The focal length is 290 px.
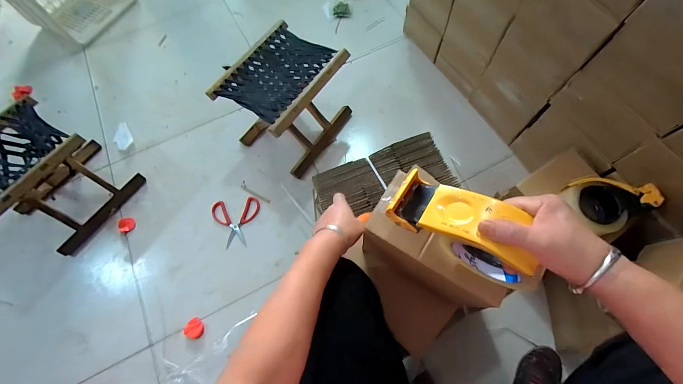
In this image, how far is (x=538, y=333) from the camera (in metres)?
0.73

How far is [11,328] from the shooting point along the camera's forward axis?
2.839 feet

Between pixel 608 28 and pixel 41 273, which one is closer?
pixel 608 28

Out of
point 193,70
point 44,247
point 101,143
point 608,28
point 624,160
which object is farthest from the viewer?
point 193,70

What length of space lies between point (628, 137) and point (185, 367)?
118.3cm

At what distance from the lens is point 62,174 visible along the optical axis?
1.00 metres

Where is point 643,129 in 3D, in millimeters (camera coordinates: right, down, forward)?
(624, -130, 594)

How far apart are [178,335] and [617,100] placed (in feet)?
3.88

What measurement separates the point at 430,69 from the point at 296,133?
1.928 ft

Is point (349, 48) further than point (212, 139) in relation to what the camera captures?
Yes

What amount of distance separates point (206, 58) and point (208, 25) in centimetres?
23.5

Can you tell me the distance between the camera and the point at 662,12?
0.50 meters

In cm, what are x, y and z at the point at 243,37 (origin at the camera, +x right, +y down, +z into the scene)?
(-42.1, -66.4, 123.3)

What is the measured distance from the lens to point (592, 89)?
2.131ft

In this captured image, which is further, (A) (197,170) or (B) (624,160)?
(A) (197,170)

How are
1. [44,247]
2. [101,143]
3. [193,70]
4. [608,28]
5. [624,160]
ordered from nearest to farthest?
[608,28] → [624,160] → [44,247] → [101,143] → [193,70]

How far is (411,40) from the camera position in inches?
45.63

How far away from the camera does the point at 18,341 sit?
86.3cm

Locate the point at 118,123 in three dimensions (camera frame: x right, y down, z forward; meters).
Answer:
(-0.820, -0.253, 1.054)

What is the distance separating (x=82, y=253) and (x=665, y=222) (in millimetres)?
1507

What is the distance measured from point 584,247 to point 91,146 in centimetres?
136.0

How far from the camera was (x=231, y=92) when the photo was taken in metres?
0.76

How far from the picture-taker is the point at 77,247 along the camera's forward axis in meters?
0.86
